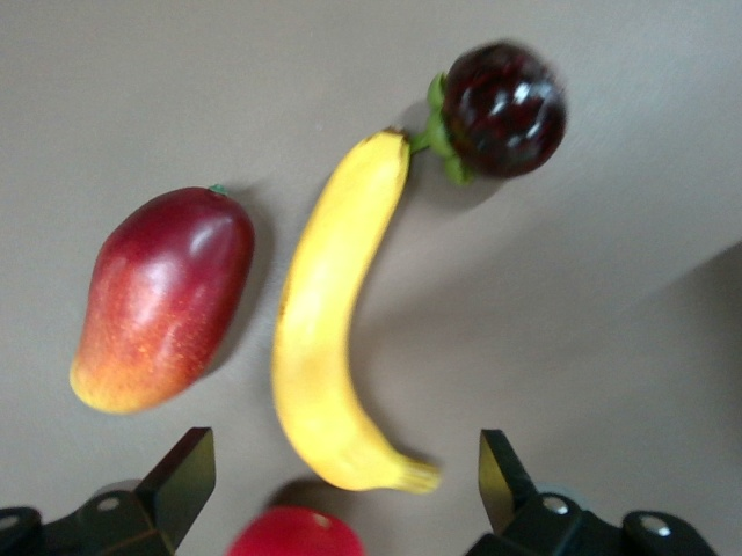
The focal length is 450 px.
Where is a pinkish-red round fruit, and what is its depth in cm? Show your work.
Pixel: (296, 534)
Edge pixels: (242, 530), (353, 530)
Size in pixels = 353 - 242 = 111 px
Physical size ≈ 5.5 cm
Depth = focal length × physical size / size in pixels = 450 × 5.5 / 111 = 22.3 cm
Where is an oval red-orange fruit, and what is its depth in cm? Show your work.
Pixel: (164, 301)
Edge pixels: (124, 412), (198, 188)
Size in pixels = √((198 - 124)² + (412 - 188)²) = 236 px
Physical size ≈ 11.1 cm
Depth = focal length × physical size / size in pixels = 450 × 11.1 / 236 = 21.2 cm
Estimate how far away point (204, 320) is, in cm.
20.5
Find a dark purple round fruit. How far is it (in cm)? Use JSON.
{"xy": [504, 110], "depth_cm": 18.9}
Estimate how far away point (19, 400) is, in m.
0.253
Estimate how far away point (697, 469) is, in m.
0.255
